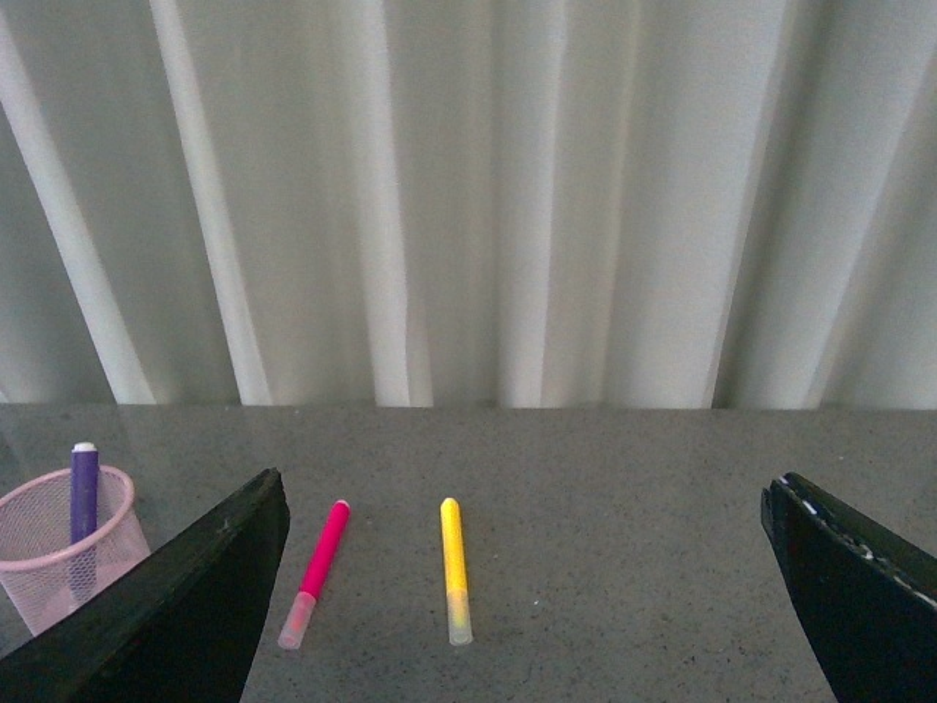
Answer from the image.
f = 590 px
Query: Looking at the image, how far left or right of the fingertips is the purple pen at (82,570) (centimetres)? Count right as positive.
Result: -24.0
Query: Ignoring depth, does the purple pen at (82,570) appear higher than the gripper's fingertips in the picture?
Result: no
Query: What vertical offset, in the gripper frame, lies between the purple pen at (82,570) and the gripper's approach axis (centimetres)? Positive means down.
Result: +21.3
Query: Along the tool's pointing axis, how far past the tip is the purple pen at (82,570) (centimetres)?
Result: 15.9
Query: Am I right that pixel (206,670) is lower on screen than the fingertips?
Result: yes
